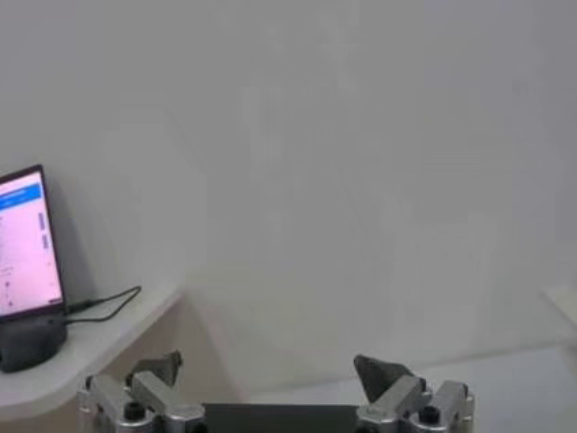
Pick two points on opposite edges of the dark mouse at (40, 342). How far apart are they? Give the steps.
True span ≈ 7.8 cm
Edge pixels: (2, 355), (65, 334)
Apparent span = √((65 - 2)² + (355 - 334)²) = 66 px
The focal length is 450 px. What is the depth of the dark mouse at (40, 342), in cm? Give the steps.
Depth = focal length × true span / apparent span = 450 × 7.8 / 66 = 53.2 cm
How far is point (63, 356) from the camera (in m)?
0.51
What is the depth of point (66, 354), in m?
0.52
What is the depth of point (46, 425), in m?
0.86
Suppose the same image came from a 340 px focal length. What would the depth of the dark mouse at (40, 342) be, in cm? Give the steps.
Depth = focal length × true span / apparent span = 340 × 7.8 / 66 = 40.2 cm
